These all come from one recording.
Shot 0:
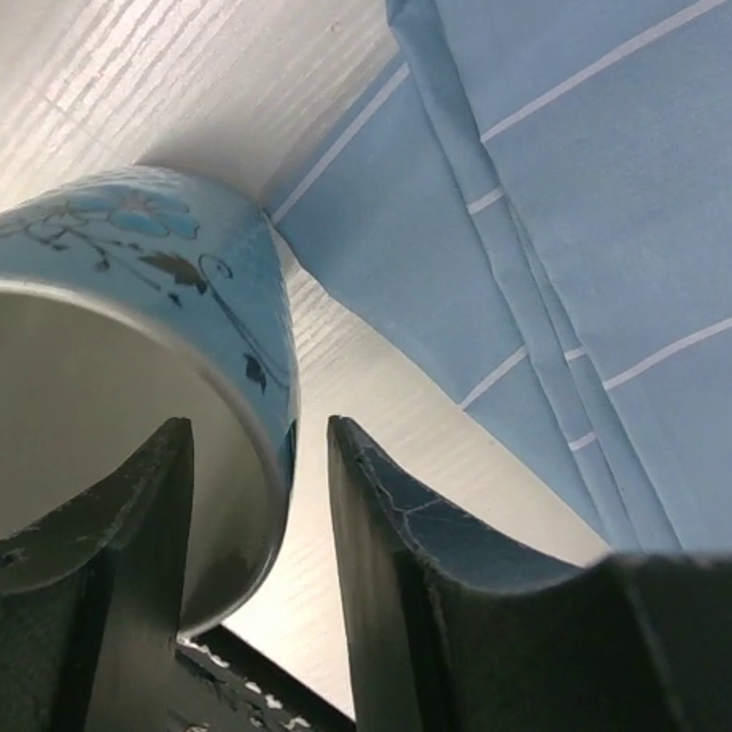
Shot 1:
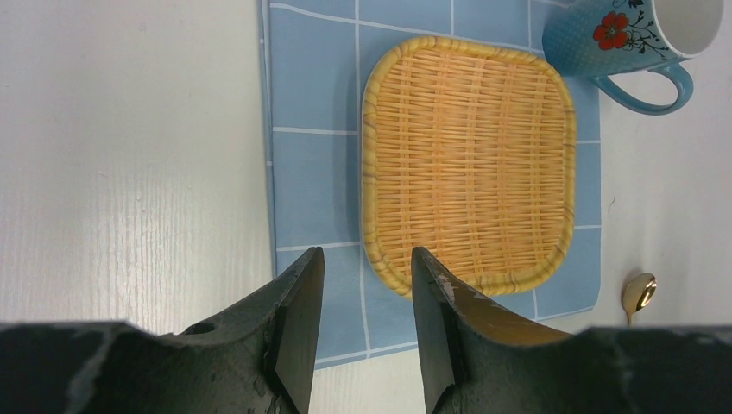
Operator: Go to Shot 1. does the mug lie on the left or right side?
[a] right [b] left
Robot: a
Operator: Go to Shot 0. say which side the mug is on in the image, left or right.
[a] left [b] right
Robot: a
